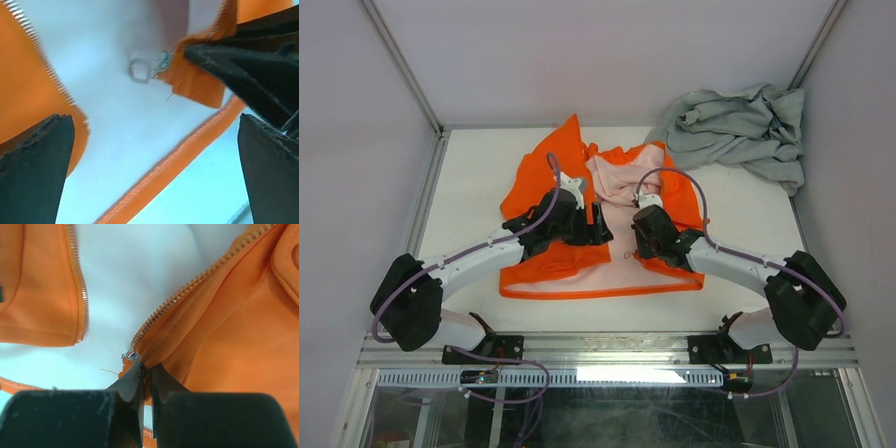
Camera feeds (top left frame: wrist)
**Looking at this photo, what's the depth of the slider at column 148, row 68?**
about 27.0 cm

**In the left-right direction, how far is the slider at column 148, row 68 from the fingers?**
left 0.5 cm

